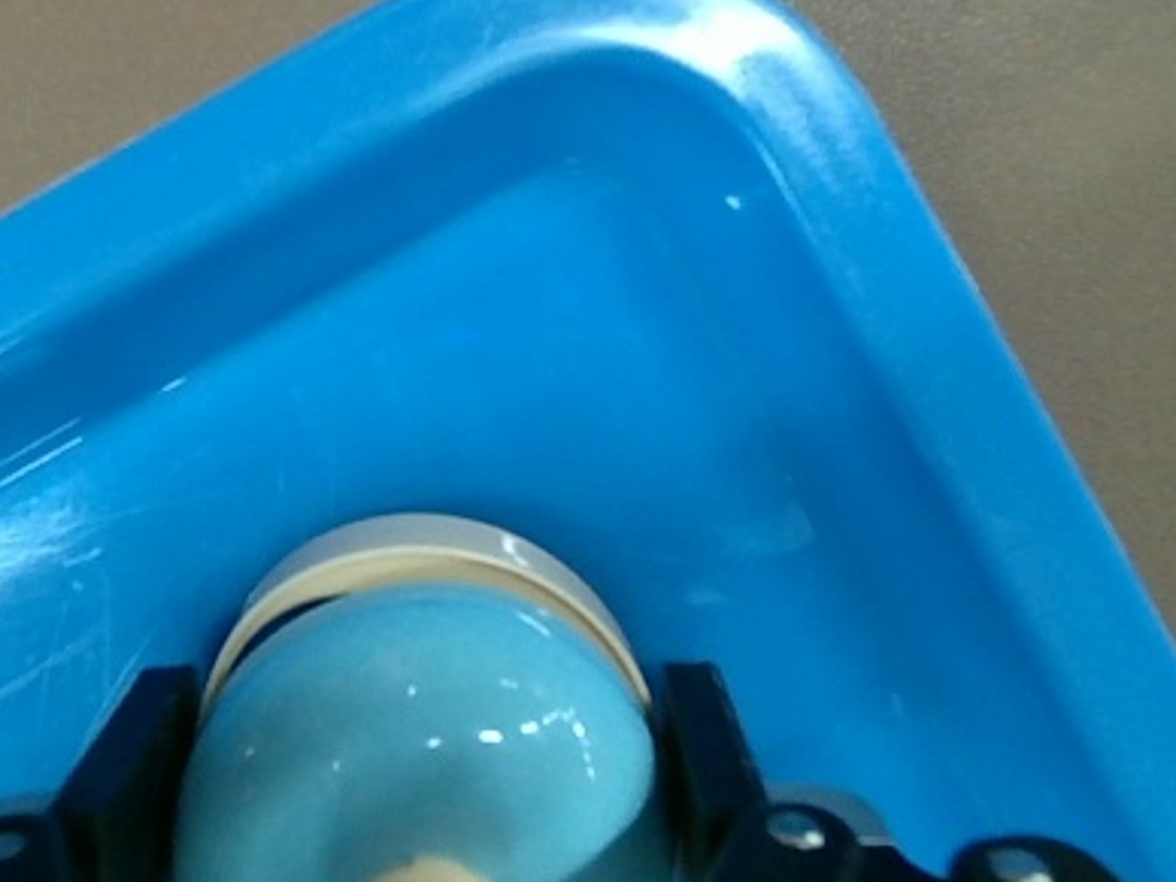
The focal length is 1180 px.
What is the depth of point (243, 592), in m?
0.16
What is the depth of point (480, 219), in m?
0.16
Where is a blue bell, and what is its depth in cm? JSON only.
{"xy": [428, 771], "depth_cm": 12.1}
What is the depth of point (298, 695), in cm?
12.8
